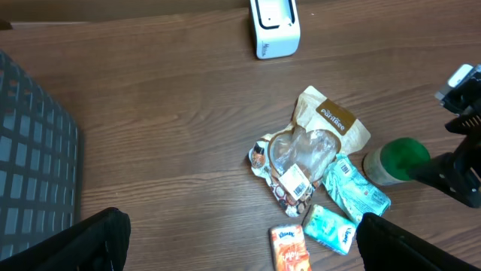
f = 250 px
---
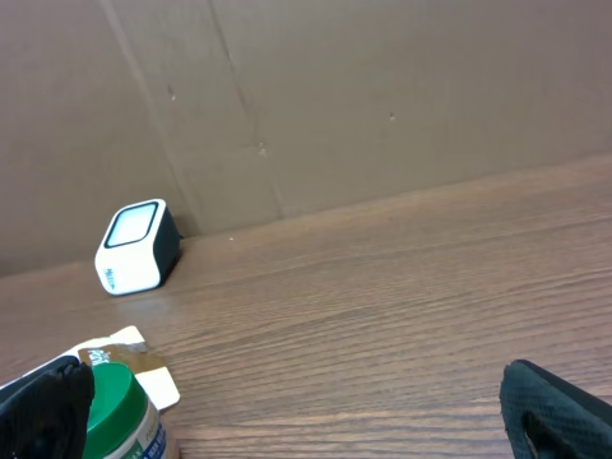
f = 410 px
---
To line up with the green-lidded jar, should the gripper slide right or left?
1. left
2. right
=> 1
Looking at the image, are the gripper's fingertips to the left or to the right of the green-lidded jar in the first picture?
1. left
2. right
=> 1
